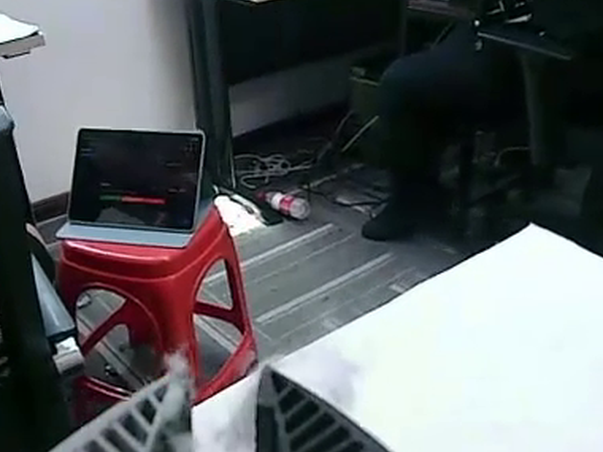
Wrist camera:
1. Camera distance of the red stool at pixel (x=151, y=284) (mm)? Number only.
1174
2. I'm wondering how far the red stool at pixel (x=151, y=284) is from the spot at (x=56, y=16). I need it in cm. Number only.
101.7
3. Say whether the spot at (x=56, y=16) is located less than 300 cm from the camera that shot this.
Yes.
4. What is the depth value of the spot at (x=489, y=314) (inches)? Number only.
21.1
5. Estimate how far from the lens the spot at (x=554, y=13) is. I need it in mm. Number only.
1520
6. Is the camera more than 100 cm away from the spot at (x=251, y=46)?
Yes.
